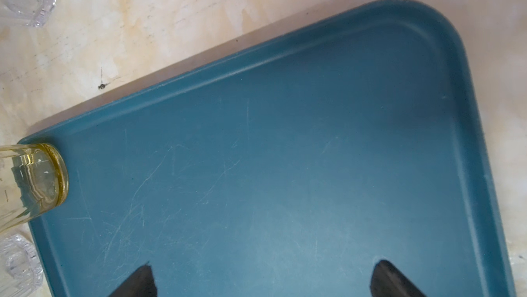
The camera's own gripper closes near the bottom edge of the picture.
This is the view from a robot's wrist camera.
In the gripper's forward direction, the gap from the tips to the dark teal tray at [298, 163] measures 8.0 centimeters.
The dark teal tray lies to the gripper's right.
